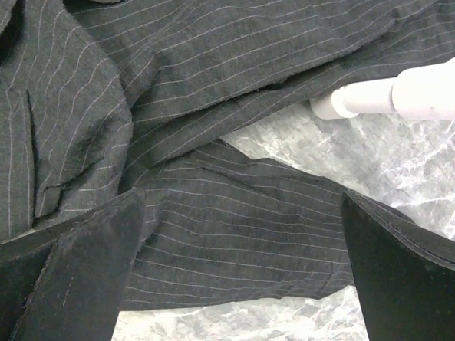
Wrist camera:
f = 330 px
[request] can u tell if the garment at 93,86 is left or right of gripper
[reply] left
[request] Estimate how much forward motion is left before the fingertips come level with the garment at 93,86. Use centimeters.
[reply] roughly 7.3 cm
